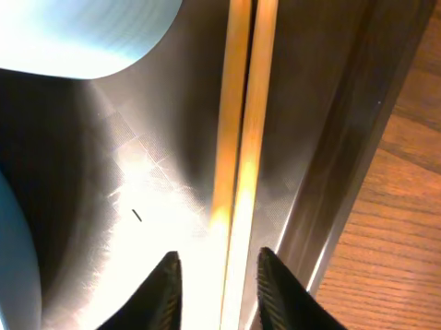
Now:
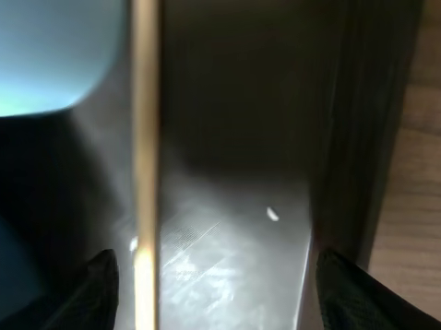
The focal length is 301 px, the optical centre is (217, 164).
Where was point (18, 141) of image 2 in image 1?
[27, 101]
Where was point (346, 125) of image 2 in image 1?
[332, 138]
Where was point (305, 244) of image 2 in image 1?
[280, 233]
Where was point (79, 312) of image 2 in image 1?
on the gripper
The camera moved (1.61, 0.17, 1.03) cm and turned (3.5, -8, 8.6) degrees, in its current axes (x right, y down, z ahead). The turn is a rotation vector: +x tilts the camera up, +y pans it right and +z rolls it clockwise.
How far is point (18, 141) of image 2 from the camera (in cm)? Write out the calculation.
Match in image 1: (27, 101)
Lens distortion: small
Without the rotation = (27, 101) rotated by (-3.5, 8, -8.6) degrees = (77, 147)
Parallax in x = 77 − 18 = 59 px
Pixels from centre = 77 − 217 = -140 px
Depth = (focal length × move right − pixels from centre × move ahead) / parallax = (301 × 1.61 − (-140) × 1.03) / 59 = (484.61 − (-144.2)) / 59 = 628.81 / 59 = 10.7 cm
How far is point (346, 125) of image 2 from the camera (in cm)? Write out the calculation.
Match in image 1: (332, 138)
Lens distortion: small
Without the rotation = (332, 138) rotated by (-3.5, 8, -8.6) degrees = (378, 134)
Parallax in x = 378 − 346 = 32 px
Pixels from centre = 378 − 217 = 161 px
Depth = (focal length × move right − pixels from centre × move ahead) / parallax = (301 × 1.61 − 161 × 1.03) / 32 = (484.61 − 165.83) / 32 = 318.78 / 32 = 10.0 cm
